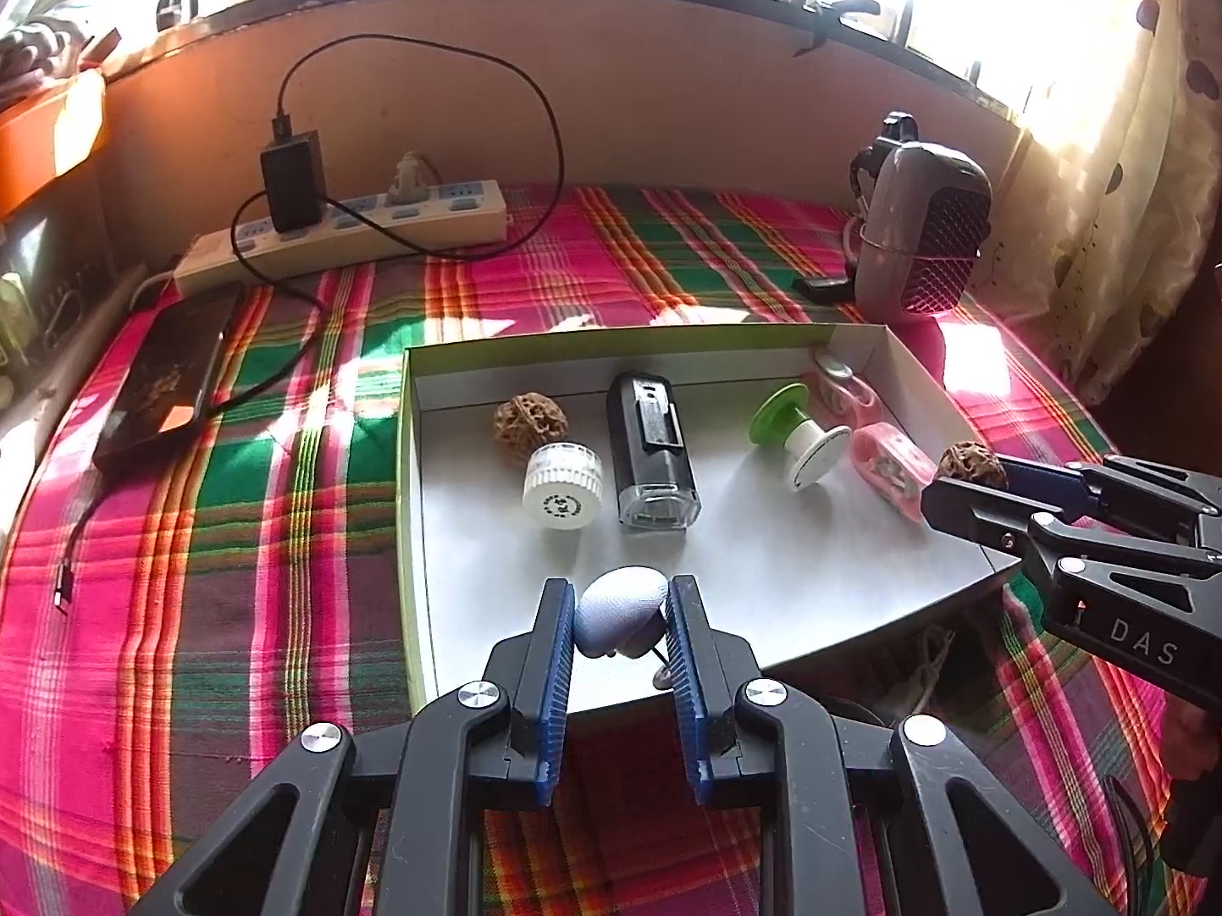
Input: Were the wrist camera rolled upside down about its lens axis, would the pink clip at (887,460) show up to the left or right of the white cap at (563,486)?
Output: left
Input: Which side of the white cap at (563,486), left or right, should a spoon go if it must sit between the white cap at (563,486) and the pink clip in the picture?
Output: right
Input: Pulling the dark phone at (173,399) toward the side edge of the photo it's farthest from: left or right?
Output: right
